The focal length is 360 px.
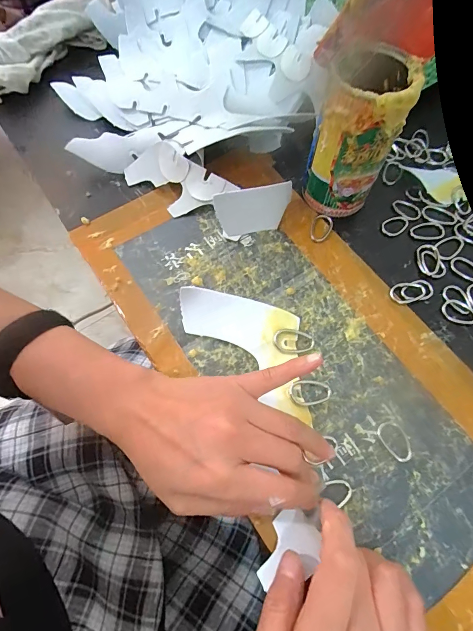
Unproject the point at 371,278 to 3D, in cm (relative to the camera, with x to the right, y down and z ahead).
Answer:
(12.3, -3.4, 32.8)

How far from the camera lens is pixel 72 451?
359mm

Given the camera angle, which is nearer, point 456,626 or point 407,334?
point 456,626

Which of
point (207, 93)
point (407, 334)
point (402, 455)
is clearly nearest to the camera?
point (402, 455)

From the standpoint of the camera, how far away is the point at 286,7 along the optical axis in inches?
16.02

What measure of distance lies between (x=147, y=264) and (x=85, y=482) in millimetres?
228

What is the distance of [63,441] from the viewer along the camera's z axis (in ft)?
1.186

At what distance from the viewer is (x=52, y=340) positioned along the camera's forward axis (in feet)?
0.852

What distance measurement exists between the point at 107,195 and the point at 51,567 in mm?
341

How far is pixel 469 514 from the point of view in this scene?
0.248m

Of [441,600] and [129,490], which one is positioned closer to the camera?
[441,600]

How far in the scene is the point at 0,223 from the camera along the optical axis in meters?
1.352

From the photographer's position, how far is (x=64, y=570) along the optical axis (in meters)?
0.293

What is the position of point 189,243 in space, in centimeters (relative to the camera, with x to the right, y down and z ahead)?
(-4.5, -6.8, 34.0)

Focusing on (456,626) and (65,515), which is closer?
(456,626)

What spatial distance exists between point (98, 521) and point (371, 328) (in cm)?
31.3

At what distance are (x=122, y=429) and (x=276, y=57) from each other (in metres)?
0.408

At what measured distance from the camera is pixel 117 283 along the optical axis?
0.323m

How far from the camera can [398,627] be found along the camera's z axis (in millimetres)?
180

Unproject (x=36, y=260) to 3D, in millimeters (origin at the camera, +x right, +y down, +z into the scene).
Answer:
(-676, -184, 1215)

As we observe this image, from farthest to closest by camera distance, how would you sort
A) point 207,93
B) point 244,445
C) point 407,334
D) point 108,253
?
point 207,93, point 108,253, point 407,334, point 244,445

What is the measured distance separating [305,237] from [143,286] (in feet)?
0.523

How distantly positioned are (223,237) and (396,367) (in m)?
0.191
